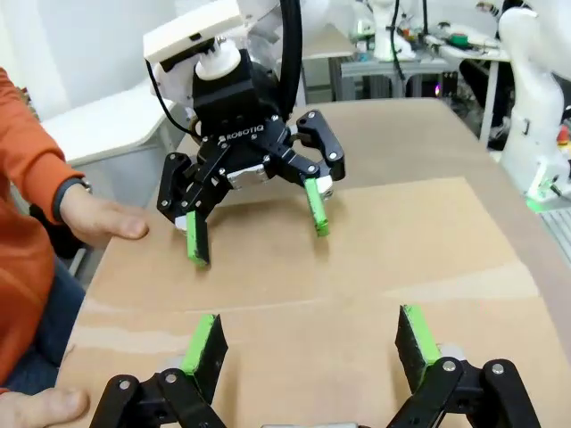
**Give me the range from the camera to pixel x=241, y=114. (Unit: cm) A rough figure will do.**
It's about 25 cm away.

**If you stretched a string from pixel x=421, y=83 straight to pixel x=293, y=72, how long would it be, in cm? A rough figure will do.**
roughly 207 cm

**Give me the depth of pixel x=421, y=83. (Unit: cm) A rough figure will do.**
I'd estimate 194 cm.

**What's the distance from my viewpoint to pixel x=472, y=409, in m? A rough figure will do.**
Roughly 0.08 m.

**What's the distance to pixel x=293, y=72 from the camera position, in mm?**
I'd estimate 267 mm.

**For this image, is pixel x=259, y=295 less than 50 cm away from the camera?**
Yes

